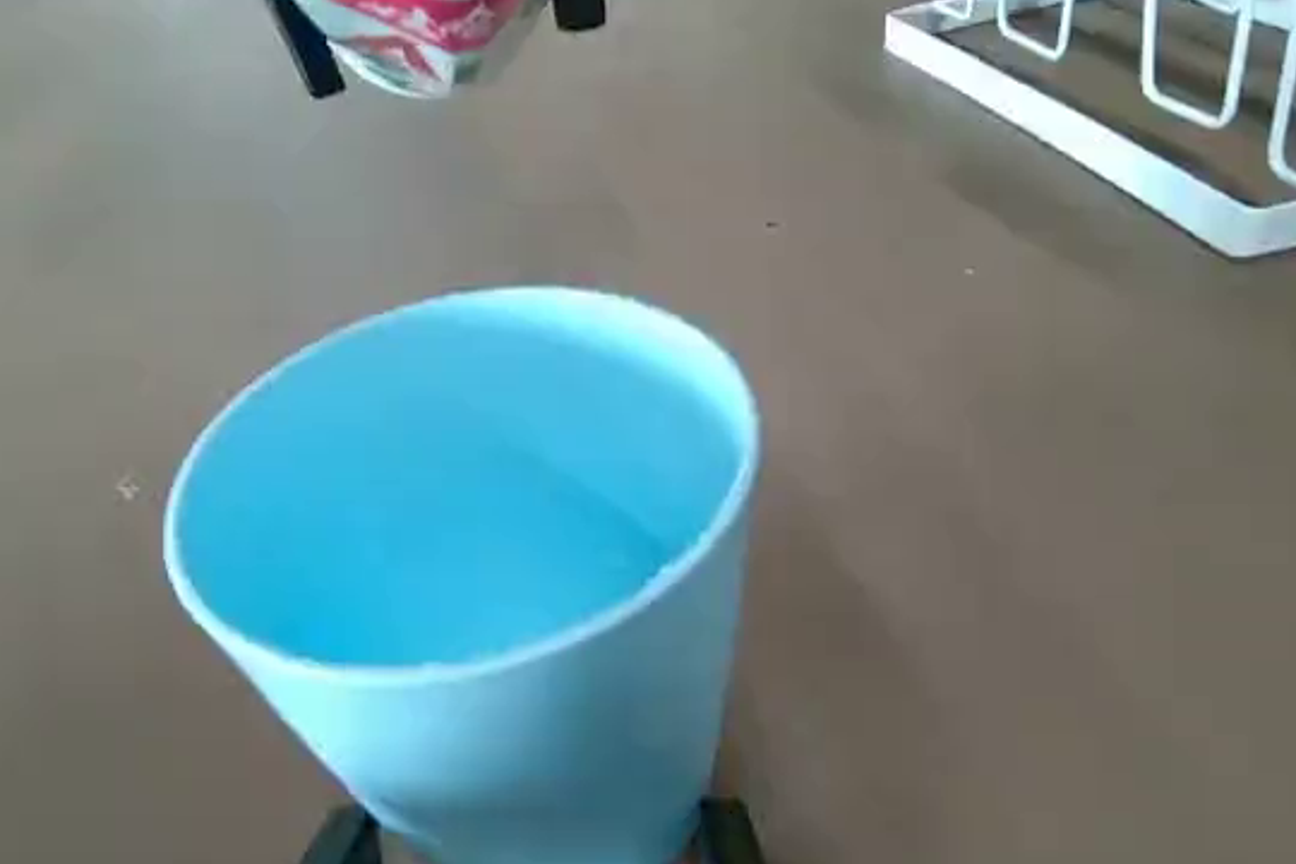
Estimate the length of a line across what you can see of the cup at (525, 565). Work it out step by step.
Actual size ~ 7.0 cm
Edges: (319, 757), (739, 366)
Size in the image = sqrt((739 - 319)**2 + (757 - 366)**2) = 574 px
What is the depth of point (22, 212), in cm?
44.3
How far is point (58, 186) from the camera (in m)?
0.46
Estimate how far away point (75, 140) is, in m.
0.51
